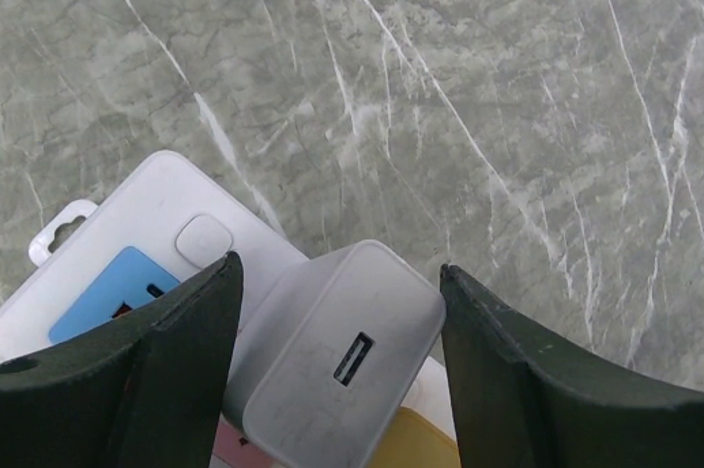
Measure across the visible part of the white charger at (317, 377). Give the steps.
Real size ~ 5.4 cm
Endpoints: (269, 453), (395, 256)
Size in pixels = sqrt((395 - 269)**2 + (453 - 256)**2) = 234 px
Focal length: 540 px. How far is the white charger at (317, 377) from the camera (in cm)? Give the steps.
Distance = focal length * real size / size in pixels = 540 * 5.4 / 234 = 12.5 cm
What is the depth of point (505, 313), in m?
0.105
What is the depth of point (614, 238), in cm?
28.7
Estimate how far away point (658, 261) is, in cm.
29.7
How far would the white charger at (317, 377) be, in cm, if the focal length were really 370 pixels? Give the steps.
Distance = focal length * real size / size in pixels = 370 * 5.4 / 234 = 8.5 cm
